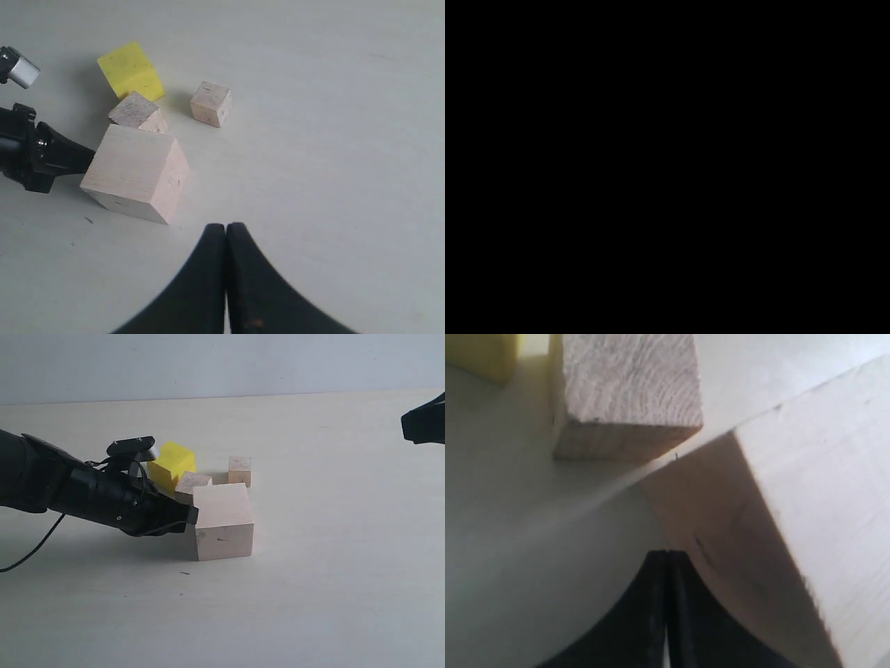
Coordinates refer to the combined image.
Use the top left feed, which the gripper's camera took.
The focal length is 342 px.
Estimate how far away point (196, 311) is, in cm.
6.6
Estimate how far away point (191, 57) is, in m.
0.535
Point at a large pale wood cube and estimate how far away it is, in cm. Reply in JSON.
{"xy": [137, 172], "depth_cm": 35.5}
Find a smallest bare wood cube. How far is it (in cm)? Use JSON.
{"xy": [210, 104], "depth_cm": 43.6}
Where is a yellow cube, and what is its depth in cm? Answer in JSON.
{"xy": [131, 70], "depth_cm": 45.3}
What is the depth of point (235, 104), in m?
0.482
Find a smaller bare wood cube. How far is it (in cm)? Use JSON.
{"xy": [138, 115], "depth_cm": 41.9}
